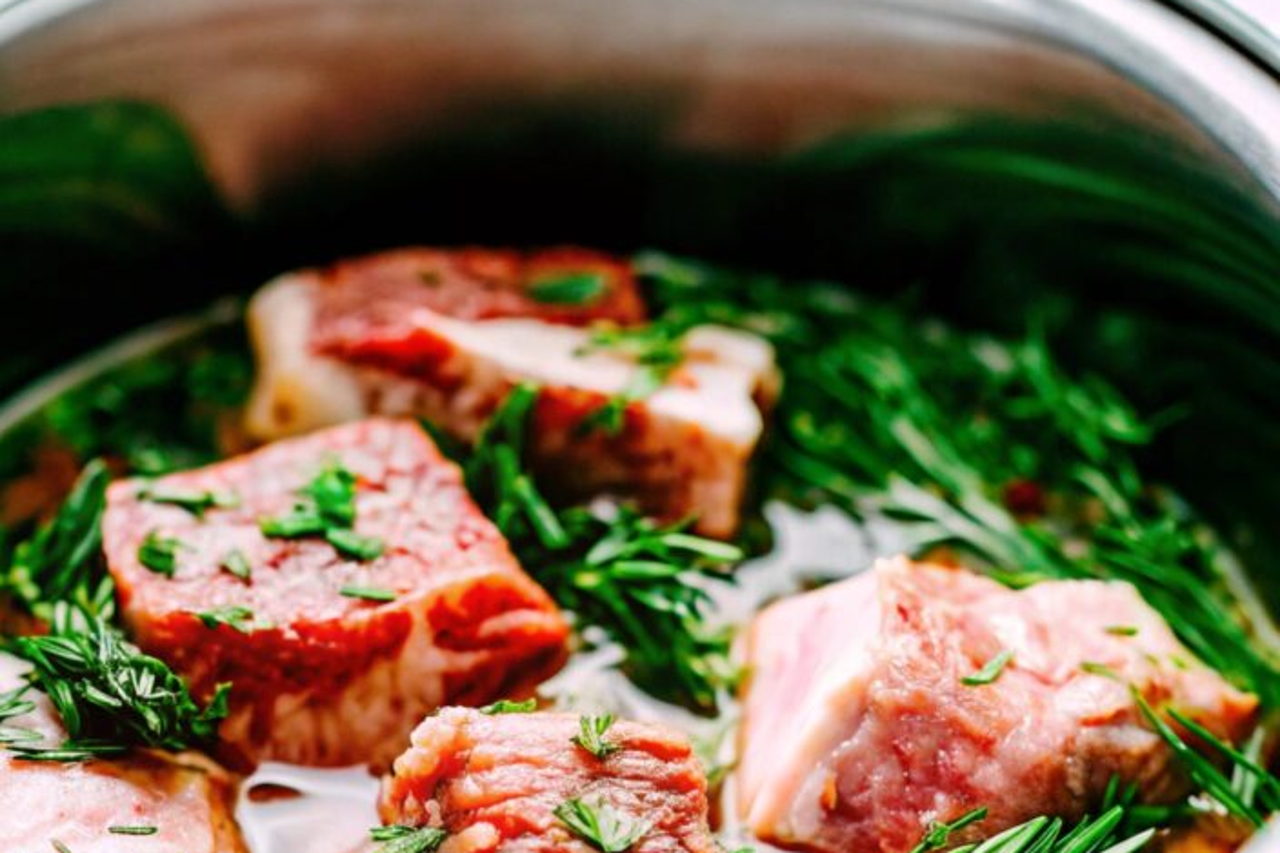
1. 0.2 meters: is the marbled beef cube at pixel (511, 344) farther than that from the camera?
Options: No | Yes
Yes
